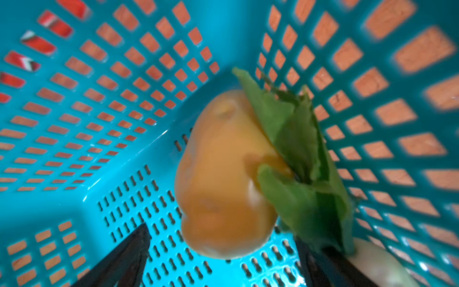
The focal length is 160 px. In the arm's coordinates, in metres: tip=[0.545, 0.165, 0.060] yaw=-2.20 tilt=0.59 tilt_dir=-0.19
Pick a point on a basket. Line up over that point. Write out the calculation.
Basket: pixel (113, 71)
Spot straight below the gripper: (222, 230)
Error right in the image ~ -0.051 m
Error up in the image ~ 0.084 m
Image right, in the arm's axes = (cos(yaw), sin(yaw)) = (cos(-2.20), sin(-2.20)) = (-0.589, -0.808)
Image up, in the arm's axes = (-sin(yaw), cos(yaw)) = (0.808, -0.589)
Move = error right * image right + error up * image up = -0.051 * (-0.589, -0.808) + 0.084 * (0.808, -0.589) = (0.098, -0.008) m
Goal = tip + move = (0.545, 0.165) + (0.098, -0.008) = (0.643, 0.157) m
Distance to move = sqrt(0.098**2 + (-0.008)**2) = 0.098 m
Lined up to begin with (within 0.02 m)? 0.098 >= 0.02, so no
